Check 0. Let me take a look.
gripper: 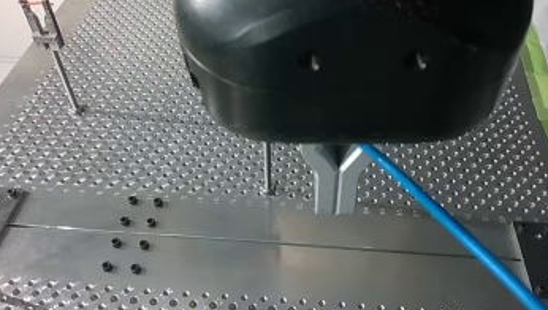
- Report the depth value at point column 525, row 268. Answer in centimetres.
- 51.1 cm.
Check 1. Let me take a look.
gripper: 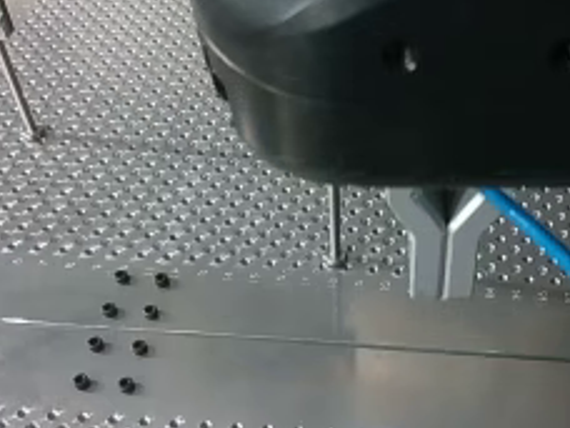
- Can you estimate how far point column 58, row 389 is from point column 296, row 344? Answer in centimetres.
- 16.0 cm.
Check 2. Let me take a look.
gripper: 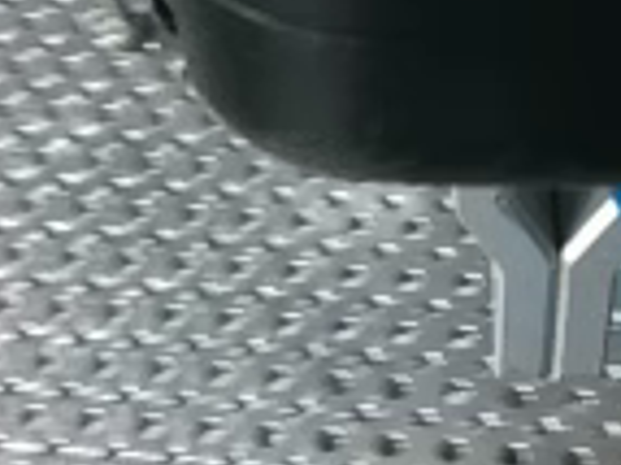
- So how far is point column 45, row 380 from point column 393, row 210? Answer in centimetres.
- 13.2 cm.
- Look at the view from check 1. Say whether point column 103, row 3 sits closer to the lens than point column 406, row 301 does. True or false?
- False.
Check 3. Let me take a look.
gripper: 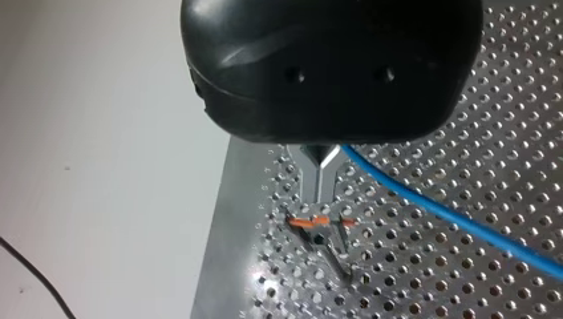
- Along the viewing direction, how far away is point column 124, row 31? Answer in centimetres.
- 153.1 cm.
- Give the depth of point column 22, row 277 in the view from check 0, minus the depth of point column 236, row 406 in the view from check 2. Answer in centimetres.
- 7.1 cm.
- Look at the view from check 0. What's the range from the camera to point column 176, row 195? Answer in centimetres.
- 58.8 cm.
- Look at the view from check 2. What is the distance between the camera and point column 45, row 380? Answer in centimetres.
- 45.6 cm.
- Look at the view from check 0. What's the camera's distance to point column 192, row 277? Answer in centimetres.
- 50.9 cm.
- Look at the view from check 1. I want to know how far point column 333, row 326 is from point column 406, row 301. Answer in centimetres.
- 5.8 cm.
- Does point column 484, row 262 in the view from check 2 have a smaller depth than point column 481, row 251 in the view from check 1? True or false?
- True.
